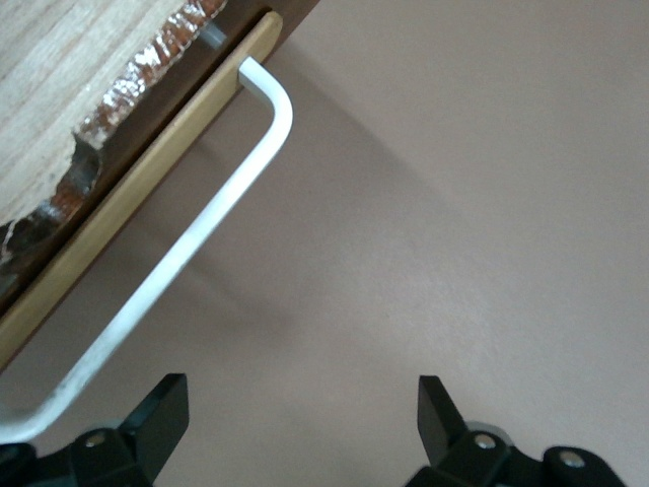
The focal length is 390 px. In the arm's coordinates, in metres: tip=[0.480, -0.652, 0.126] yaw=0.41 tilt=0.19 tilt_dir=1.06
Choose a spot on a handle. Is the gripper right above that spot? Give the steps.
Handle: at (18, 425)
Going straight down, the gripper lands at: (288, 336)
Offset right in the picture ≈ -0.093 m
Offset up in the picture ≈ 0.005 m (measured in the arm's xy plane; from this camera angle, the point appears below the landing spot)
Picture right, in the arm's axes = (cos(yaw), sin(yaw)) = (cos(0.41), sin(0.41)) = (0.917, 0.399)
Picture up, in the arm's axes = (-sin(yaw), cos(yaw)) = (-0.399, 0.917)
Move = offset right * picture right + offset up * picture up = -0.093 * (0.917, 0.399) + 0.005 * (-0.399, 0.917) = (-0.087, -0.033) m
Target = tip + move = (0.480, -0.652) + (-0.087, -0.033) = (0.393, -0.685) m
Length of the move = sqrt((-0.087)^2 + (-0.033)^2) = 0.093 m
Lined up (within 0.02 m)? 0.093 >= 0.02, so no
